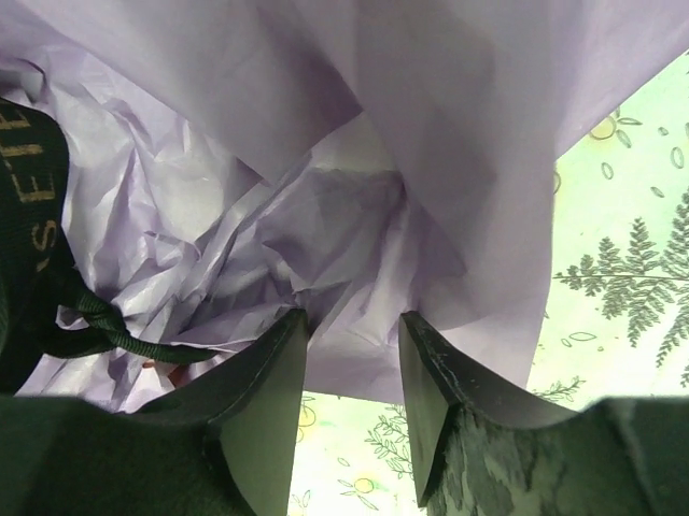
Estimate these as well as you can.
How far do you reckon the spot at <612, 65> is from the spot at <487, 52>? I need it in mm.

Around 41 mm.

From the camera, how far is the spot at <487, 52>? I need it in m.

Around 0.126 m.

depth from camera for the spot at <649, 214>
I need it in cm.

Around 15.4 cm.

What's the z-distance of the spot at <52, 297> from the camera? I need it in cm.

Around 12.5 cm.

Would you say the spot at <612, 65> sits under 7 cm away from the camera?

No.

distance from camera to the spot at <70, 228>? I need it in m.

Around 0.133 m.

